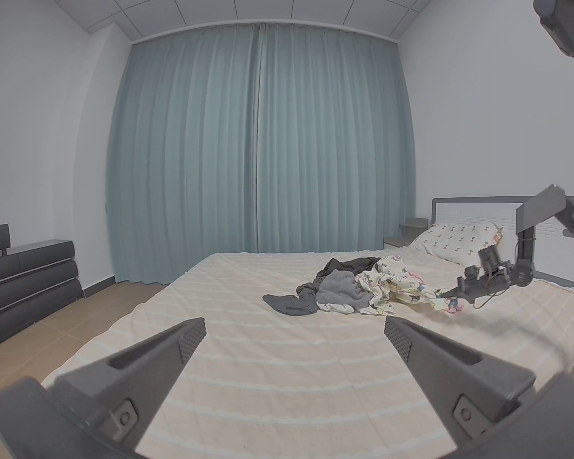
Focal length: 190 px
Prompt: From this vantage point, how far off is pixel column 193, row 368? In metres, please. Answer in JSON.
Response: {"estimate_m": 0.36}

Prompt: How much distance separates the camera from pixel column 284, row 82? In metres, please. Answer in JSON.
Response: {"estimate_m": 1.60}

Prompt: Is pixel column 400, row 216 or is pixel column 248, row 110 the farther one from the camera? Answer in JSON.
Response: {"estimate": "pixel column 400, row 216"}

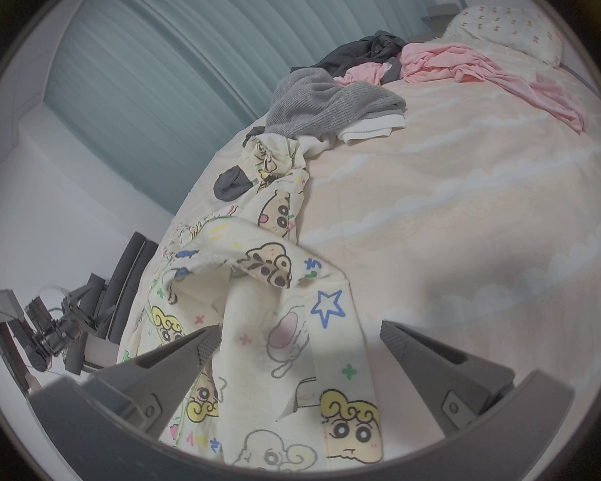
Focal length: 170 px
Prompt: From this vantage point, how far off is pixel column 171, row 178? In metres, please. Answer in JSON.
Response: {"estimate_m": 1.49}

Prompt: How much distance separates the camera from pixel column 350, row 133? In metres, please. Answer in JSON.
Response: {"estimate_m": 0.18}

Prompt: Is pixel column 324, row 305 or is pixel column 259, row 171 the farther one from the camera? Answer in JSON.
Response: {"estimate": "pixel column 259, row 171"}

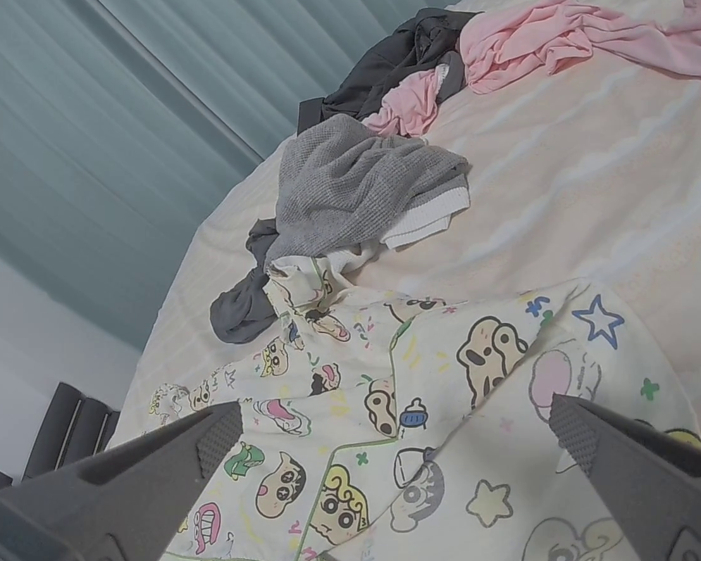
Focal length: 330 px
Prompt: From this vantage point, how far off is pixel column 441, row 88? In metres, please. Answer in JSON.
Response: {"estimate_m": 0.40}

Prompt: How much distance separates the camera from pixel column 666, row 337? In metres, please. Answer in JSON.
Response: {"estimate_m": 0.11}

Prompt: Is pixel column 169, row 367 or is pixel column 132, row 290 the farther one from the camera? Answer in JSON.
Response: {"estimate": "pixel column 132, row 290"}

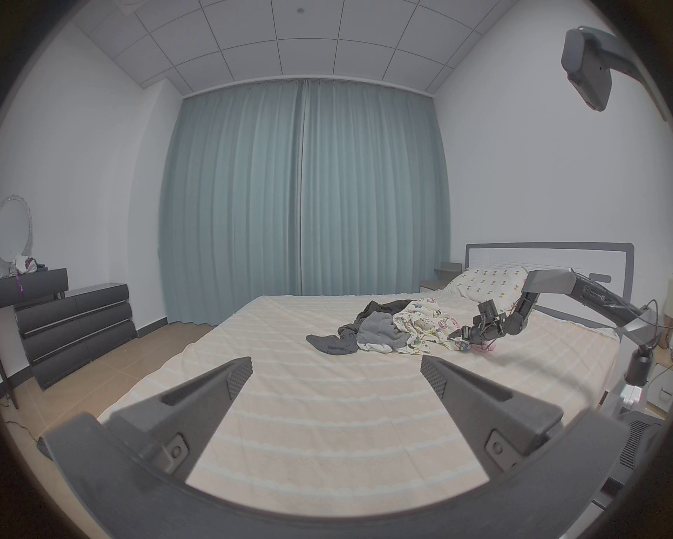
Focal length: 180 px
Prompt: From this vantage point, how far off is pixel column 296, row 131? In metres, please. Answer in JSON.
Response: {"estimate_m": 1.59}

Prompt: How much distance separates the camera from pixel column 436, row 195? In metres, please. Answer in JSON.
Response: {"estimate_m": 1.82}

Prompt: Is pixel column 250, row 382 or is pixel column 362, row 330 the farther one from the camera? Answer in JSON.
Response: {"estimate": "pixel column 362, row 330"}

